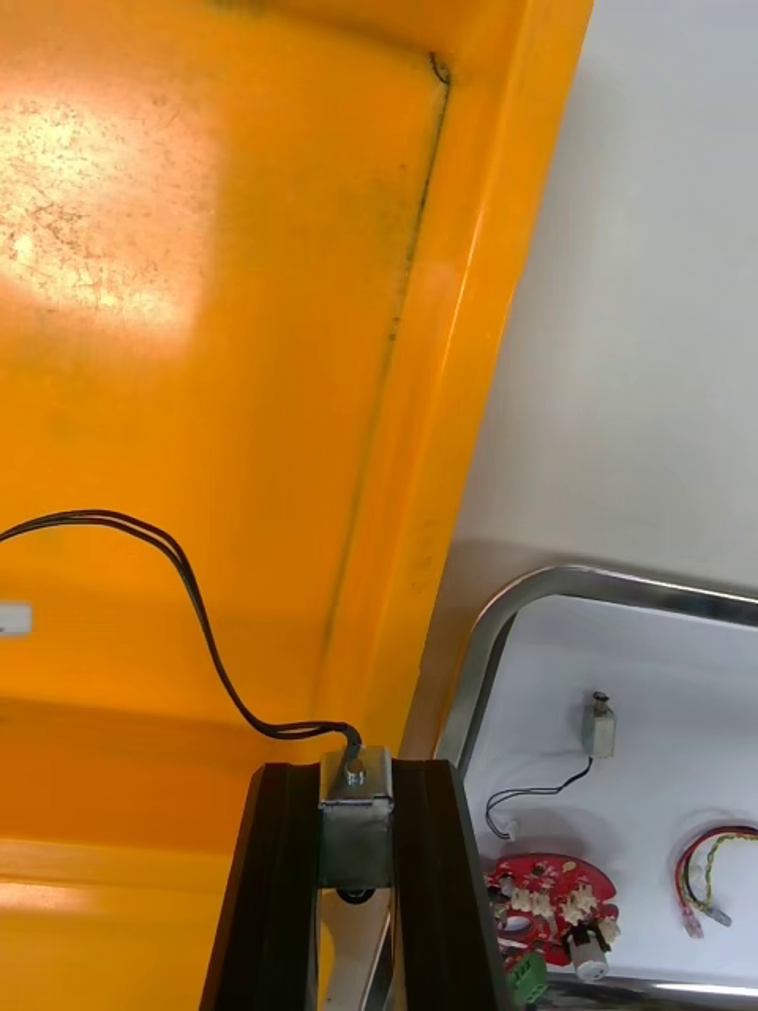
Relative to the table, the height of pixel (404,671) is 6.7 centimetres.
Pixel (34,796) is 4.7 centimetres above the table.
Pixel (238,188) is 0.0 centimetres above the table.
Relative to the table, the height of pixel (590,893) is 1.8 centimetres.
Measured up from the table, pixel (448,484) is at 6.8 centimetres.
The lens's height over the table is 24.0 centimetres.
